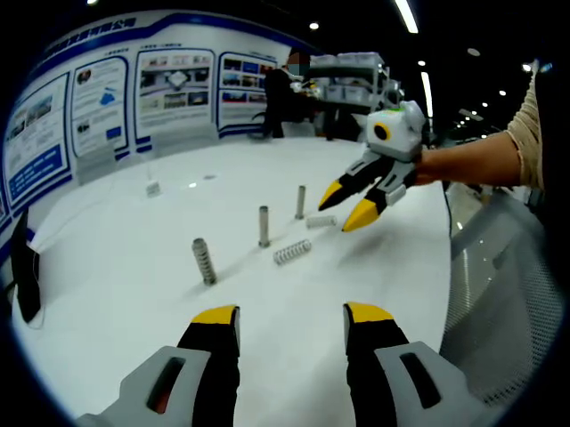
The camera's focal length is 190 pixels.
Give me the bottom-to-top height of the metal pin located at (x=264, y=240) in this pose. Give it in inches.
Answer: 2.3
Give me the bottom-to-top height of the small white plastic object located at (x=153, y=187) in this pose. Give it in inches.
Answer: 1.5
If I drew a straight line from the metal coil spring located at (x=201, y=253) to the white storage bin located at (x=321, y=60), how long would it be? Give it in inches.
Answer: 120.2
